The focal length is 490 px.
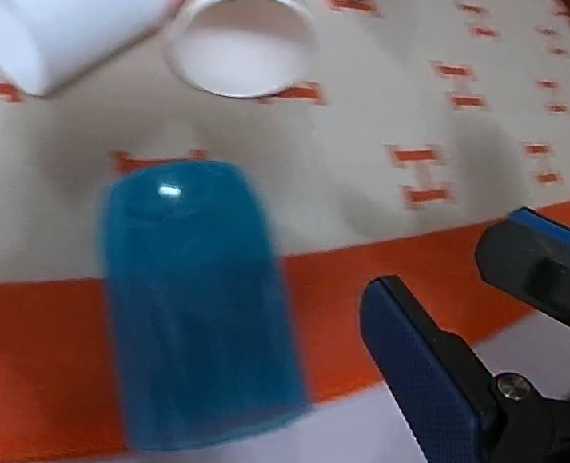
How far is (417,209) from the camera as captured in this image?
30.4 centimetres

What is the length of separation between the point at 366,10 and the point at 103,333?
28.8cm

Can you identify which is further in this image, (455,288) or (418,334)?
(455,288)

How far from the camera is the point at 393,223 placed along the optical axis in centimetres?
29.0

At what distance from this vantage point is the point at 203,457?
0.203 meters

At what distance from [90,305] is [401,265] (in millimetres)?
174

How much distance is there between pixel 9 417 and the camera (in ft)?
0.546

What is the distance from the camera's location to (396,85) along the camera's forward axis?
0.329 metres

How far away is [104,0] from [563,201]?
41.5 cm

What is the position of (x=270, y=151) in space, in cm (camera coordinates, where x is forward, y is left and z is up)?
(26.0, 0.7, 4.2)

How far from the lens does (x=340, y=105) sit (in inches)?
11.64

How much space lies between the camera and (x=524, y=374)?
322mm

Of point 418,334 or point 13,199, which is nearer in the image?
point 418,334

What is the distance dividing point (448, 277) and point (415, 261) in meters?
0.031

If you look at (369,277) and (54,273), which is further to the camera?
(369,277)

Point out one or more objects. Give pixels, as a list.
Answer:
- blue plastic cup (199, 310)

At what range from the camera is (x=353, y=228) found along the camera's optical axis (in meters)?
0.274

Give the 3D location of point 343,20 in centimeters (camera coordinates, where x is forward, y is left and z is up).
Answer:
(32.3, -4.7, 14.4)
